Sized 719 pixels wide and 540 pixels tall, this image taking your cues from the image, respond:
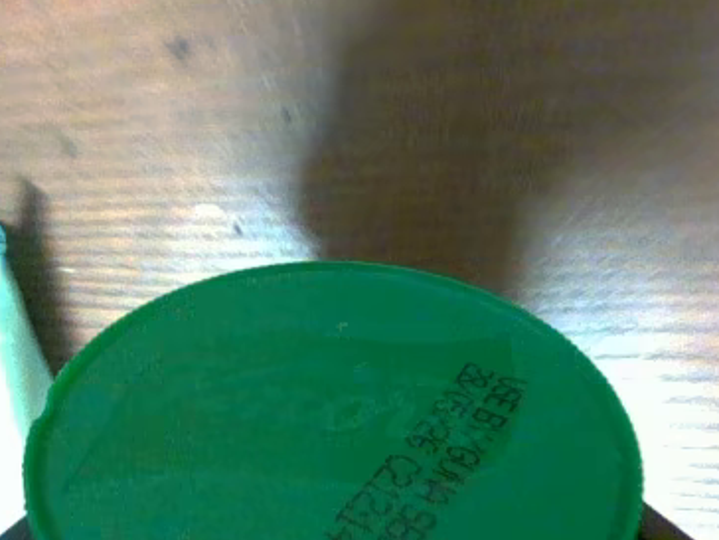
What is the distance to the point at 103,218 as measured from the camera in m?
0.15

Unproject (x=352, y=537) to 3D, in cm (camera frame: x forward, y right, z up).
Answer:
(6.0, -0.1, -2.5)

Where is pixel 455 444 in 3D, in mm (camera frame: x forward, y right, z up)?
(70, 10, -19)

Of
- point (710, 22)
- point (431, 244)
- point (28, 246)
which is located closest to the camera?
point (710, 22)

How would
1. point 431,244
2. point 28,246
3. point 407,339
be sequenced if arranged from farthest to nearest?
point 28,246 → point 431,244 → point 407,339

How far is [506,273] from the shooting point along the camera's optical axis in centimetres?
13.9

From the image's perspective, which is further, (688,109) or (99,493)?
(688,109)

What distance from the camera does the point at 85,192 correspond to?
0.502 feet

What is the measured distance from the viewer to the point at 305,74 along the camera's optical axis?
0.442 ft

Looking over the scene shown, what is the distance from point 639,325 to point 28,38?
0.15m

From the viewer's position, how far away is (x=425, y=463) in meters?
0.07

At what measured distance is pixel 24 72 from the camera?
14.7cm

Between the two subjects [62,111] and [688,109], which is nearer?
[688,109]

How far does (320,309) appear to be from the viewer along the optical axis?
0.09m

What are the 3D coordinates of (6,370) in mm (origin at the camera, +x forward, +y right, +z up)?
(148, -85, -24)

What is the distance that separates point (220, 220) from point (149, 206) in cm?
1.8

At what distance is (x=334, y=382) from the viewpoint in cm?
7.6

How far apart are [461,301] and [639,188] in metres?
0.06

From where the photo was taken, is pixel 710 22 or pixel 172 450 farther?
pixel 710 22

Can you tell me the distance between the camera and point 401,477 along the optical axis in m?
0.07

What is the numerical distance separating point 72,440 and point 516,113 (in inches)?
3.96

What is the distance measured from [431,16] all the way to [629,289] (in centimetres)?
6.8
